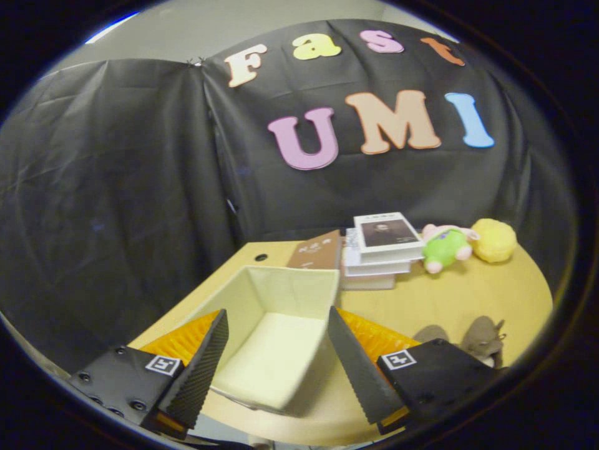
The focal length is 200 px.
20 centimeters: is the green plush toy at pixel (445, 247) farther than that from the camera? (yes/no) yes
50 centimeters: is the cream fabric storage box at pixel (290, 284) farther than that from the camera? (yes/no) no
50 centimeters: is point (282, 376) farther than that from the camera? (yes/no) no
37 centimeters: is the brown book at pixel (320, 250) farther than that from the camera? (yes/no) yes
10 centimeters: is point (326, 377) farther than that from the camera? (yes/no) yes
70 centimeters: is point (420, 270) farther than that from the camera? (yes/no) no
